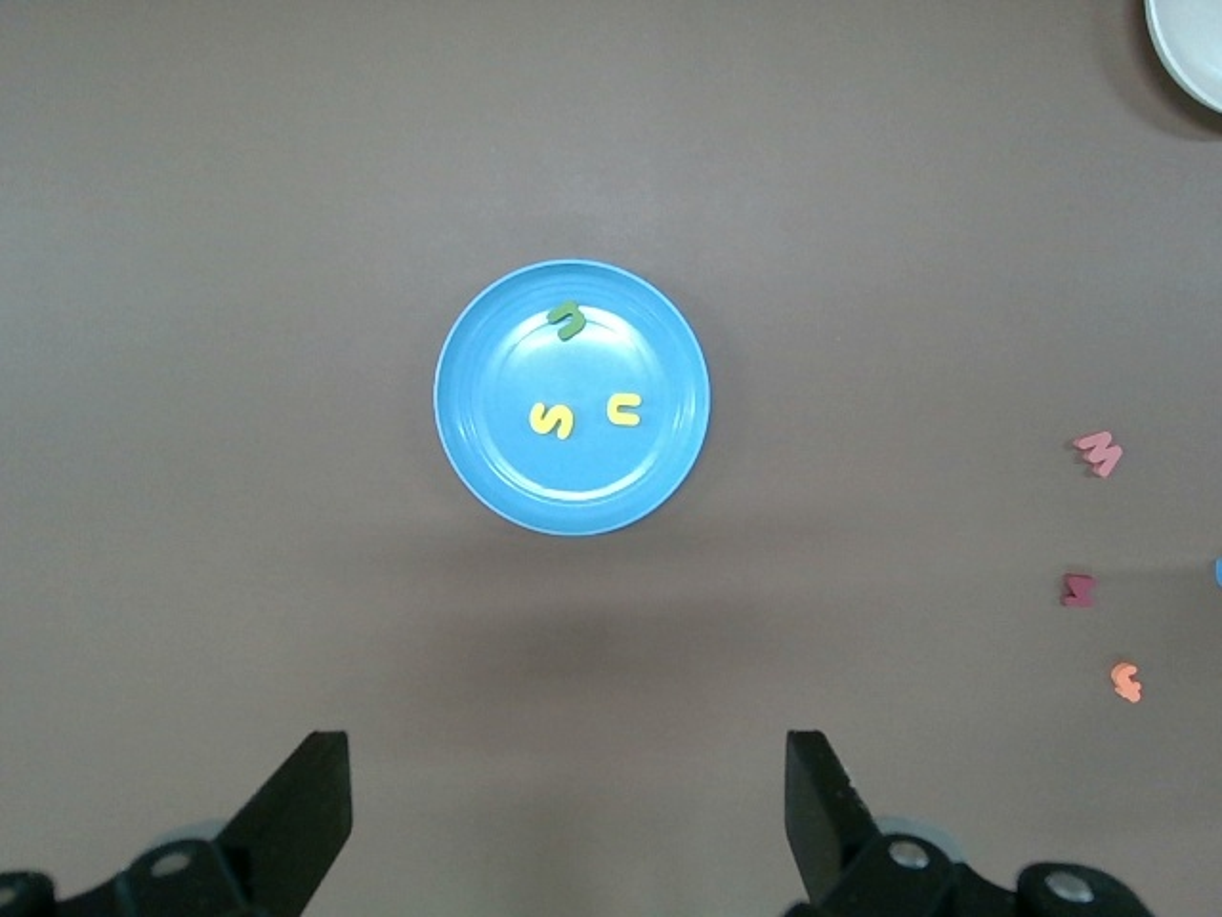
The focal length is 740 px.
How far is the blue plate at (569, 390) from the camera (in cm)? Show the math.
Physical size ≈ 19.8 cm
Edges: (434, 397), (709, 397)
Apparent size = 709 - 434 = 275 px
Distance = focal length × physical size / apparent size = 740 × 19.8 / 275 = 53.3 cm
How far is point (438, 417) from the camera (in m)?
0.533
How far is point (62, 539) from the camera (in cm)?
56.6
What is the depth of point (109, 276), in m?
0.540
